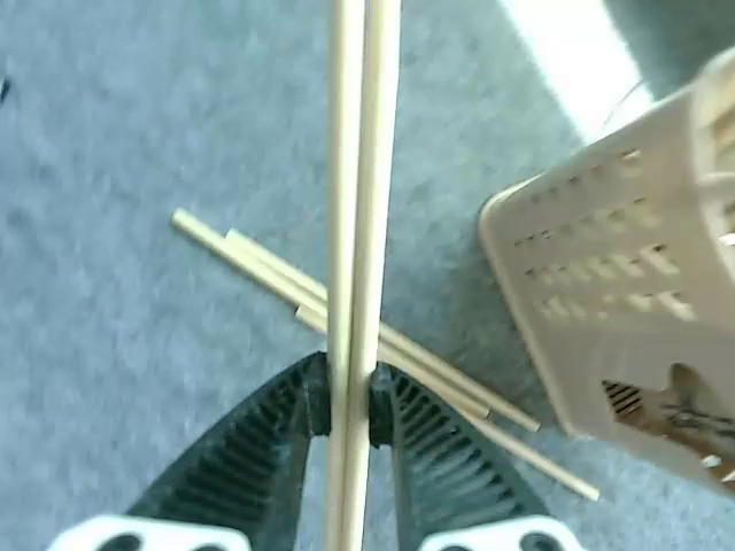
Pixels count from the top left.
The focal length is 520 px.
- Would you say the spot at pixel x=221, y=326 lies more than 0.5 m from where the camera is?
[1] Yes [2] No
- [2]
- Of the spot at pixel x=318, y=462 and the spot at pixel x=207, y=512, which one is farther from the camera?
[1] the spot at pixel x=207, y=512 [2] the spot at pixel x=318, y=462
- [2]
- Please identify which of the spot at pixel x=185, y=518 and the spot at pixel x=449, y=111 is nearest the camera.
[1] the spot at pixel x=449, y=111 [2] the spot at pixel x=185, y=518
- [2]
- Looking at this photo, what's the depth of the spot at pixel x=401, y=32?
[1] 0.624 m [2] 0.288 m
- [2]
- how far away is the spot at pixel x=254, y=253 from the camera in this shot
[1] 0.127 m [2] 0.268 m
- [2]
- Taking depth into account, what's the distance between the spot at pixel x=221, y=326 and the spot at pixel x=185, y=518?
[1] 0.063 m [2] 0.194 m [3] 0.036 m [4] 0.111 m
- [2]
- Kindly provide the distance between the spot at pixel x=318, y=462 and the spot at pixel x=449, y=111.
[1] 0.202 m [2] 0.052 m [3] 0.026 m [4] 0.102 m
- [1]
